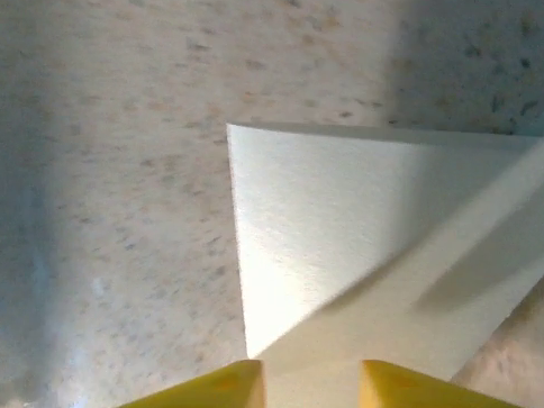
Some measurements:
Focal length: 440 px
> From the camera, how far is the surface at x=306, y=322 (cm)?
about 11.0cm
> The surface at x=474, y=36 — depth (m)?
about 0.085m
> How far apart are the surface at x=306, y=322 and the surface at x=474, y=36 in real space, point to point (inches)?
about 2.9in
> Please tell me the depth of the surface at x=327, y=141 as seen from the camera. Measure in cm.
about 8.7cm
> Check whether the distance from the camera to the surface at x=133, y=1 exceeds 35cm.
no
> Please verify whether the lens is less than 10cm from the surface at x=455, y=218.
yes
